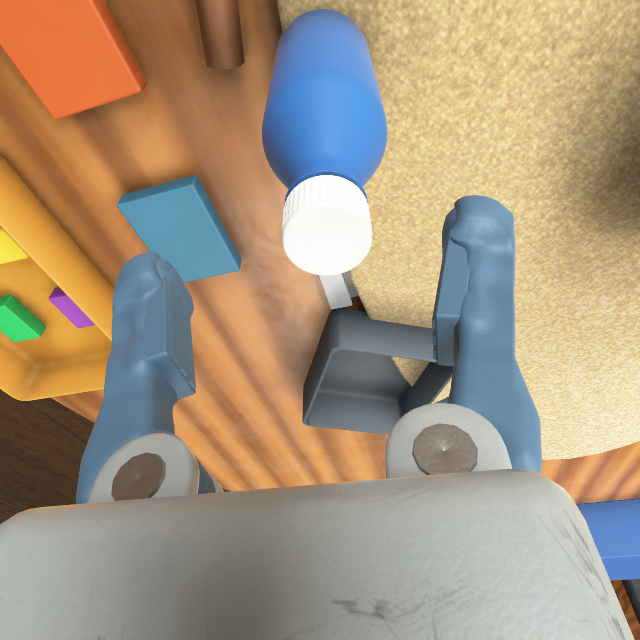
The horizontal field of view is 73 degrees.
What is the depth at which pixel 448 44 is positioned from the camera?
23.0 centimetres

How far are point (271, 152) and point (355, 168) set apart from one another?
0.038m

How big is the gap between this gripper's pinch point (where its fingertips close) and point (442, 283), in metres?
0.044

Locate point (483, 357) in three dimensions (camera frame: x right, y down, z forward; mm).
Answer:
(29, 7, 77)

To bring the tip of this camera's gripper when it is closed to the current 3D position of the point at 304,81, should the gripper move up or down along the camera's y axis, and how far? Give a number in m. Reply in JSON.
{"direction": "up", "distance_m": 0.069}

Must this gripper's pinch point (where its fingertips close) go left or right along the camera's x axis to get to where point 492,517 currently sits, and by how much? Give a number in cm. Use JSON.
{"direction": "right", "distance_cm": 2.1}

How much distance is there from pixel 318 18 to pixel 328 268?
145 mm

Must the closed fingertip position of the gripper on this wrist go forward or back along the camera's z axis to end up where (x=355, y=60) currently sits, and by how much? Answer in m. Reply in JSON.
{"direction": "forward", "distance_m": 0.054}

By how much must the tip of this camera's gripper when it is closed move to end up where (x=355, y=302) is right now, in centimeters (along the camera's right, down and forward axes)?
(3.6, 0.2, 27.1)

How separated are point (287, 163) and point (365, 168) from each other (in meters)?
0.028

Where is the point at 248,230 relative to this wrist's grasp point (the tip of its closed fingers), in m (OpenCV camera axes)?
(-0.052, -0.052, 0.212)

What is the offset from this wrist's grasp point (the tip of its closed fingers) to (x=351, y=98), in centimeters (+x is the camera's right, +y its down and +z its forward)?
(1.5, -6.2, 3.4)

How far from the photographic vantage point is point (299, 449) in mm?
615

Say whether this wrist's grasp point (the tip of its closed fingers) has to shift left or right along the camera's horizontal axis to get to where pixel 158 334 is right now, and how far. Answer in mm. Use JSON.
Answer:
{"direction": "left", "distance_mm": 34}

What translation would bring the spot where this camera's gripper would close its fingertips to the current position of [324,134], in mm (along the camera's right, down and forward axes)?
(5, -46, 26)

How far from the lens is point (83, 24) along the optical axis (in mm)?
220

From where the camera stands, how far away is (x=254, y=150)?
0.938 feet

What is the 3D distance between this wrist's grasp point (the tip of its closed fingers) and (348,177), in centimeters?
3.2

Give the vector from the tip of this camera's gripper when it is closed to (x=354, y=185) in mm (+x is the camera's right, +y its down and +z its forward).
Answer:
(14, -24, 11)

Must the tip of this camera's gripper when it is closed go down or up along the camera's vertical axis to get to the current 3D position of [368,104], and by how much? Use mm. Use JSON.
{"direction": "up", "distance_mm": 62}
